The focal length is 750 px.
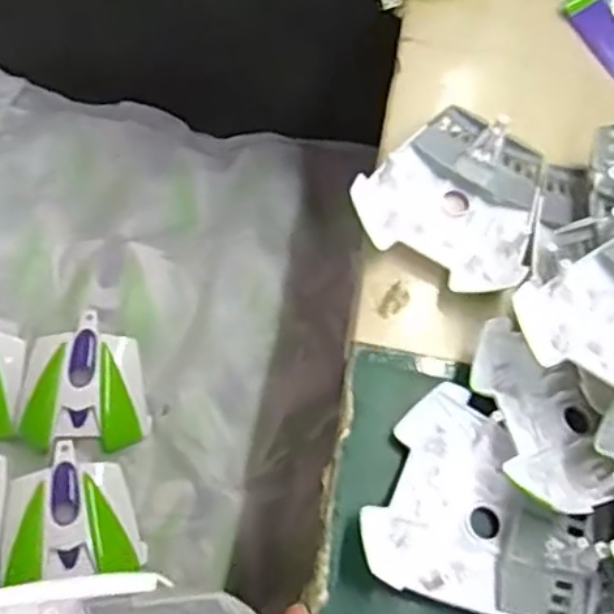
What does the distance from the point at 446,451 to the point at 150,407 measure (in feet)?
0.992

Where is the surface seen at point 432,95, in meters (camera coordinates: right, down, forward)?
(0.079, -0.134, 0.467)

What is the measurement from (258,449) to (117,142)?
319mm

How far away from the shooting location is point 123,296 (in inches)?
24.63

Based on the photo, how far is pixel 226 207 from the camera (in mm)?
673

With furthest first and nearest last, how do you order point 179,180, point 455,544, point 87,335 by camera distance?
point 179,180 → point 87,335 → point 455,544

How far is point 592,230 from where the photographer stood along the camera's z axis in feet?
1.315

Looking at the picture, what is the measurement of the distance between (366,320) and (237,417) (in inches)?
9.13

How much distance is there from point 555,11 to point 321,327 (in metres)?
0.311

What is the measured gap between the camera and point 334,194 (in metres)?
0.718

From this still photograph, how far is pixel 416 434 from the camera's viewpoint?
1.229ft

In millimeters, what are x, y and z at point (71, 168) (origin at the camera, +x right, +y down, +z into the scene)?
(-211, -124, 686)

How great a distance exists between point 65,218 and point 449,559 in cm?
45.8

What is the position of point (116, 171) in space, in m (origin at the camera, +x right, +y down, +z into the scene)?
(-0.172, -0.123, 0.691)

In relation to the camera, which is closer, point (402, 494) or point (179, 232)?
point (402, 494)

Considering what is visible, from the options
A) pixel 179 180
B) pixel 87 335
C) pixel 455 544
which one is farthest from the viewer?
pixel 179 180

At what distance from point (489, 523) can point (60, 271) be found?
16.66 inches

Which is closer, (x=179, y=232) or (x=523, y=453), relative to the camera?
(x=523, y=453)

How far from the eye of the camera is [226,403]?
60.8 cm

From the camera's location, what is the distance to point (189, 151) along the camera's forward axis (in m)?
0.713

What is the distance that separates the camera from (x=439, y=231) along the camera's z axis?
41.8 cm

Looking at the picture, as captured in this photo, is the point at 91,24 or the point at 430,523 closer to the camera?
the point at 430,523

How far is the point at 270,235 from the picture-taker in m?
0.654
